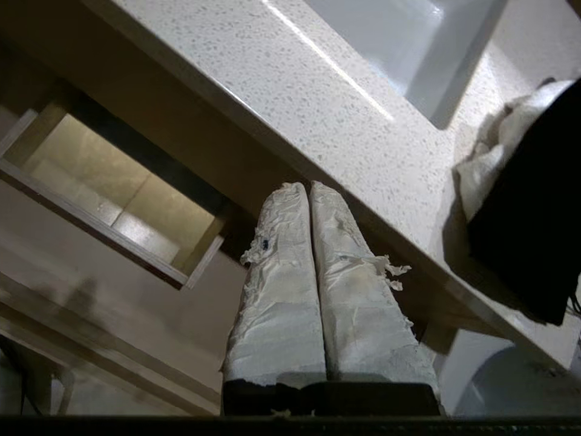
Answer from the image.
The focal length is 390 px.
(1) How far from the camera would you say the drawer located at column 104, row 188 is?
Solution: 970 mm
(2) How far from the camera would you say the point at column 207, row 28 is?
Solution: 321 mm
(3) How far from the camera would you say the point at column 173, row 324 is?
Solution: 814 mm
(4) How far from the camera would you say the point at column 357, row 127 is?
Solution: 385 mm
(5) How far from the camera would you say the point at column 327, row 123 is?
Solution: 369 mm
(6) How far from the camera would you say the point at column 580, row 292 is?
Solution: 515 mm
